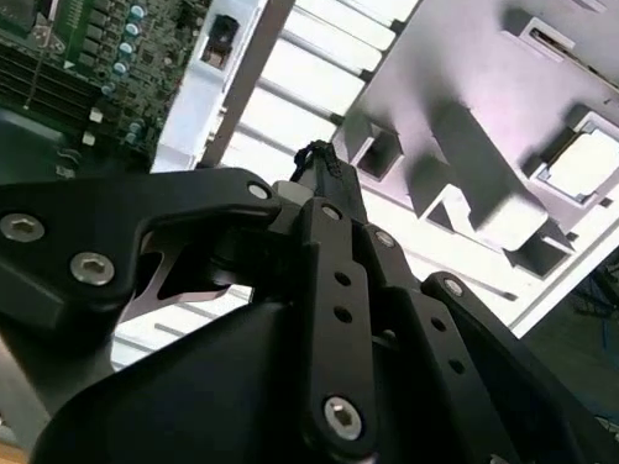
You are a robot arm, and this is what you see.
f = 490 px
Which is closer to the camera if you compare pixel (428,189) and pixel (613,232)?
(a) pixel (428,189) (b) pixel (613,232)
a
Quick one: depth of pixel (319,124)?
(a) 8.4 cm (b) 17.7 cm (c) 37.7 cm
c
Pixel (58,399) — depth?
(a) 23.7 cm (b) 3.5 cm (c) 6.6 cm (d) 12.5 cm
c
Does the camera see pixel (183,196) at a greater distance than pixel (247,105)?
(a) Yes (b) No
b
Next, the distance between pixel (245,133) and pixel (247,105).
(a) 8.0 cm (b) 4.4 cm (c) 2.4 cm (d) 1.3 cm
c
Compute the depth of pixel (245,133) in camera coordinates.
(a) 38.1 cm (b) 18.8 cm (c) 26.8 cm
a
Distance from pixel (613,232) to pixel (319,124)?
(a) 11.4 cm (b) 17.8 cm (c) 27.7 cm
c
